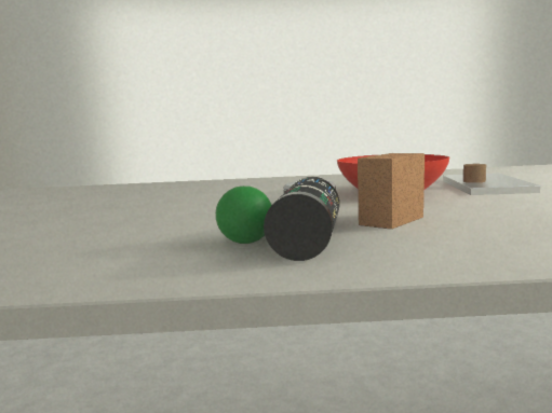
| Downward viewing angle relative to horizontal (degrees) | 10 |
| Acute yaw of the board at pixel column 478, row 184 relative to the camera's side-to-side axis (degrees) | 86 |
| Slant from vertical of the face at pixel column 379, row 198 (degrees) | 0 |
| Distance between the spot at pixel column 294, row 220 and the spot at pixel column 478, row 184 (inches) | 20 |
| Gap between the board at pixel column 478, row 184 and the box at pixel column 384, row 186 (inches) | 8 |
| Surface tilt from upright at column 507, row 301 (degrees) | 0 |
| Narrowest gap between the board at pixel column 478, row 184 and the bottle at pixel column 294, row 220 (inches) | 12 |
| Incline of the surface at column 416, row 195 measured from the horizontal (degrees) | 90 |
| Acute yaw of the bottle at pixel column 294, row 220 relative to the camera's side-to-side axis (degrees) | 80 |
